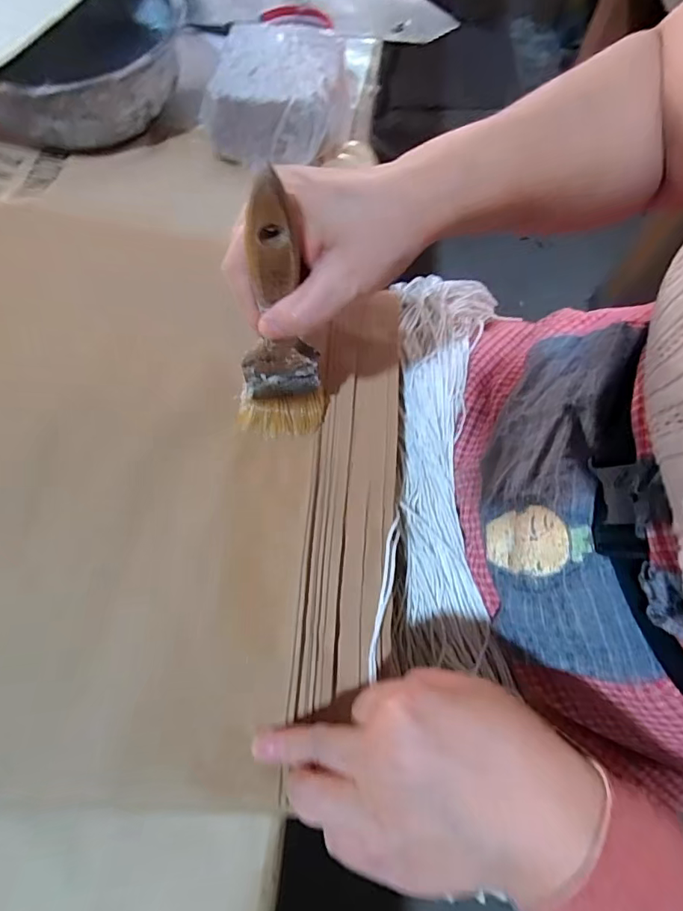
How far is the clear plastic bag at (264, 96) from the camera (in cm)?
45.2
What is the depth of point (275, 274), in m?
0.23
